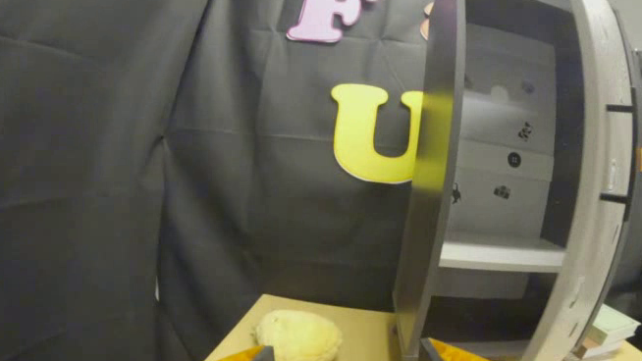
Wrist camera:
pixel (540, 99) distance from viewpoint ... 692 mm
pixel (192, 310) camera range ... 943 mm
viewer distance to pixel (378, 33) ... 908 mm
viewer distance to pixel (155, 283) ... 891 mm
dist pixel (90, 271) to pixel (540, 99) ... 1351 mm
